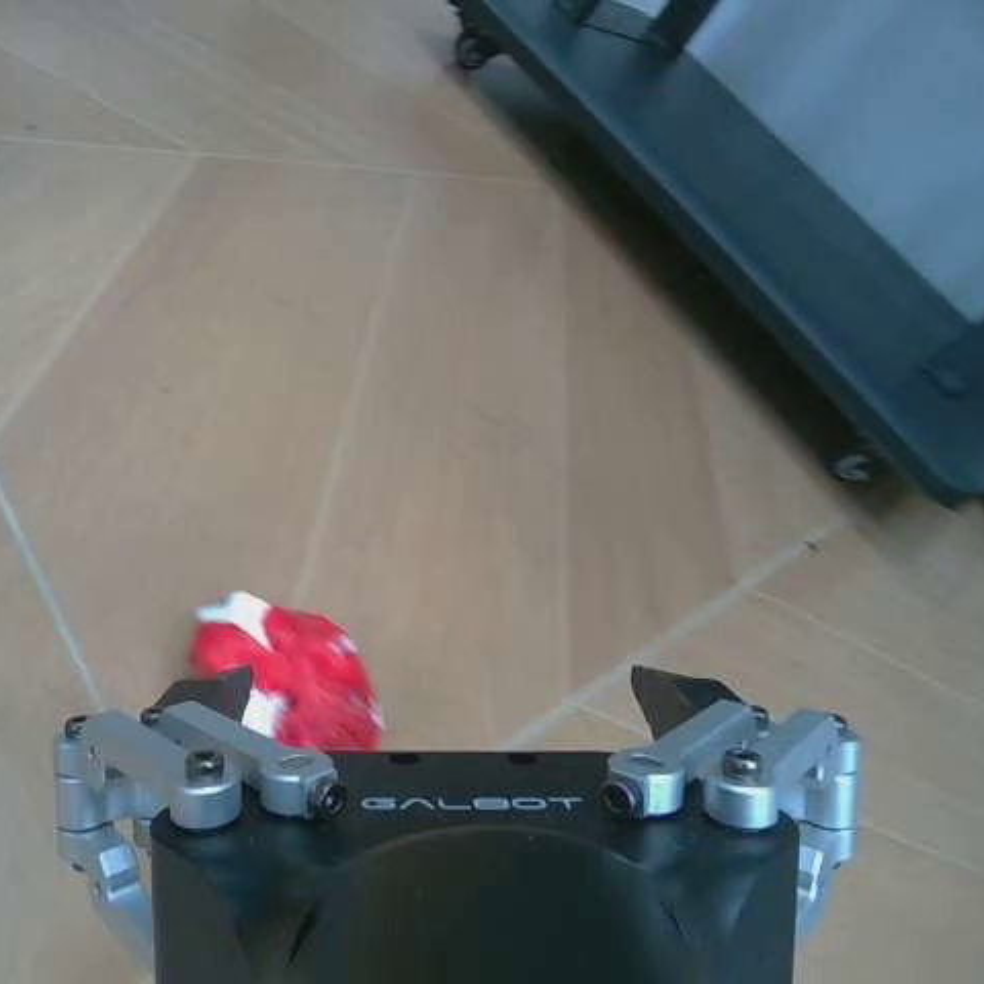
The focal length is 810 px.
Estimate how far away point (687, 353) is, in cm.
69.3
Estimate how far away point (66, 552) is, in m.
0.309
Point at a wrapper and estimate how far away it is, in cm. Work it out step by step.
Pixel: (285, 661)
Endpoints: (191, 645), (375, 701)
Size in pixels = sqrt((375 - 191)^2 + (701 - 645)^2) = 192 px
True size ≈ 7.0 cm
Depth = focal length * true size / size in pixels = 810 * 7.0 / 192 = 29.5 cm
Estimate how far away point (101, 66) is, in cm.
51.7
